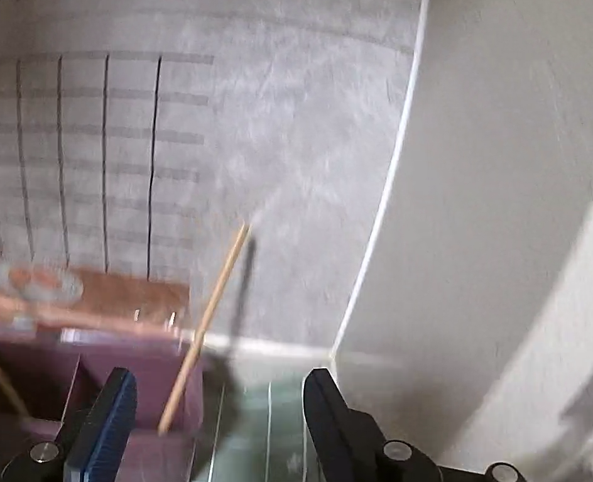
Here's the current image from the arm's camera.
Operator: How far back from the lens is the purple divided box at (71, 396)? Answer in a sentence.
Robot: I'd say 8.9 inches.
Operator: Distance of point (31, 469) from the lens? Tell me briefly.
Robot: 2.1 inches from the camera.
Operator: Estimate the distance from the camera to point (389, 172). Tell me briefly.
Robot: 11.5 inches, roughly.
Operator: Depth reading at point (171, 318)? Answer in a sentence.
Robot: Its depth is about 13.5 inches.
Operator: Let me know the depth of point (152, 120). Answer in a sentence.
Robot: That's 10.3 inches.
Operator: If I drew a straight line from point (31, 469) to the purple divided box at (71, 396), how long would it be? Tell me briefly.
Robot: approx 8.3 inches
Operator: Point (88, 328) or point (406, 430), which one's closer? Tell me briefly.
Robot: point (406, 430)
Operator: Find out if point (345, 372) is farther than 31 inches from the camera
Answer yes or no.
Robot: No
